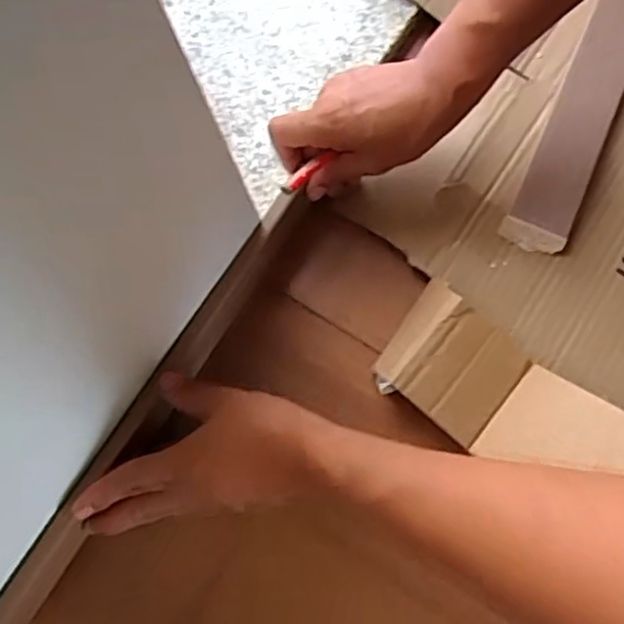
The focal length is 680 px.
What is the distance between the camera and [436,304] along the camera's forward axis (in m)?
0.504

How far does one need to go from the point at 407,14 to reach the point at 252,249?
25.0cm

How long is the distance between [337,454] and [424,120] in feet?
0.754

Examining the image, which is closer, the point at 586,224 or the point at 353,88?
the point at 353,88

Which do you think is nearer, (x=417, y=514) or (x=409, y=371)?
(x=417, y=514)

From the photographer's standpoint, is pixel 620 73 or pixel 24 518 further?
pixel 620 73

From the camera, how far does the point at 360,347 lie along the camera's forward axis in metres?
0.531

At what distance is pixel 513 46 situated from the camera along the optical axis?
0.432 metres

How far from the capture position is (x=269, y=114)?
1.804 feet

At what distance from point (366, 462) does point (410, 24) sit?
1.234 ft

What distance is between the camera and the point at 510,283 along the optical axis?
522 millimetres

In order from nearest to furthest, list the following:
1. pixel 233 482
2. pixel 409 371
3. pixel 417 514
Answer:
pixel 417 514
pixel 233 482
pixel 409 371

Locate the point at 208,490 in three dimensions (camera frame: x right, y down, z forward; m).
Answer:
(-0.064, 0.109, 0.441)

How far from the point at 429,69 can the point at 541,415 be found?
248 millimetres

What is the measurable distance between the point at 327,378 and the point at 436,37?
0.858 ft

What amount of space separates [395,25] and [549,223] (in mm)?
212

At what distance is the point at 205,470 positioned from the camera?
436 mm

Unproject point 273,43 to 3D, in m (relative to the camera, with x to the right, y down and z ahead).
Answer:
(-0.033, -0.229, 0.563)

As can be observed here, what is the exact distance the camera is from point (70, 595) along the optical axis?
20.22 inches

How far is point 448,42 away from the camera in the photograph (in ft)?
1.443

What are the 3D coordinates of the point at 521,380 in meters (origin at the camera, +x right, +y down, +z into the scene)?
(0.151, 0.049, 0.499)

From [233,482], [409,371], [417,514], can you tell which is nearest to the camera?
[417,514]

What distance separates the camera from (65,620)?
510 millimetres
